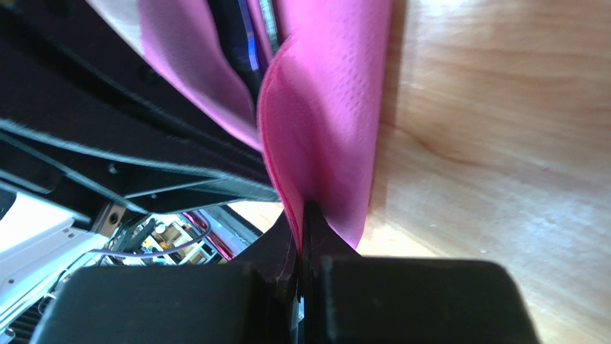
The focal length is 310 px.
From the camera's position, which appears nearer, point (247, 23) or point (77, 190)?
point (247, 23)

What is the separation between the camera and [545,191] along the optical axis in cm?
7.1

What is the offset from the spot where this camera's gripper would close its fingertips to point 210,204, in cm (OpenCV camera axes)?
(-4.6, 0.0, 0.7)

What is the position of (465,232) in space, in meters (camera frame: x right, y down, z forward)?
(0.055, 0.021, 0.103)

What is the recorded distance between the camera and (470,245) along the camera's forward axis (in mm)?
106

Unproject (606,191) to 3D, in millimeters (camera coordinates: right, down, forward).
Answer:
(62, 4, 62)

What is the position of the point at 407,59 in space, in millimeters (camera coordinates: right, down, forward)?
(25, -26, 71)

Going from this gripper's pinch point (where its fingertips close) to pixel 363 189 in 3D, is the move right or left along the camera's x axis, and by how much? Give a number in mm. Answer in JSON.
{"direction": "right", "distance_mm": 25}

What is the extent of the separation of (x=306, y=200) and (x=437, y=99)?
0.237 ft

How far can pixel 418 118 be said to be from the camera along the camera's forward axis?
0.08 metres

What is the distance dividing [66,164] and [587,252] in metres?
0.17

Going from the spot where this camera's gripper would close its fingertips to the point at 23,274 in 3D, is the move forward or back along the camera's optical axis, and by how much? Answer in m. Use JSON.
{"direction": "forward", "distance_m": 0.227}

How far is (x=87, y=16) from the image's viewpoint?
0.332 ft

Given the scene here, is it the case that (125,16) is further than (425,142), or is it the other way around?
(125,16)

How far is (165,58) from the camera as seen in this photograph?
13.7 centimetres

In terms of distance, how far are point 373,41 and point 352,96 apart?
0.02 m

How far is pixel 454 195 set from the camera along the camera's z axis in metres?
0.09

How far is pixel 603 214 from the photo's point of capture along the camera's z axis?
0.07 metres

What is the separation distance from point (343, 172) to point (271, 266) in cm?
5.5

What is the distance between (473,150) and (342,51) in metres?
0.04

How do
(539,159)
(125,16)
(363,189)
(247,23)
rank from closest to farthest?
(539,159)
(247,23)
(363,189)
(125,16)

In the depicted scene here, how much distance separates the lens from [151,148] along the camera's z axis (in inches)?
4.49

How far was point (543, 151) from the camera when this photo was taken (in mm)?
65

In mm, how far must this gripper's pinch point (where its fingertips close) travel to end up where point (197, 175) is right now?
50

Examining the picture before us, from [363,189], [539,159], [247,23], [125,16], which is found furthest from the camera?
[125,16]

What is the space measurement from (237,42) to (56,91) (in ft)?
0.20
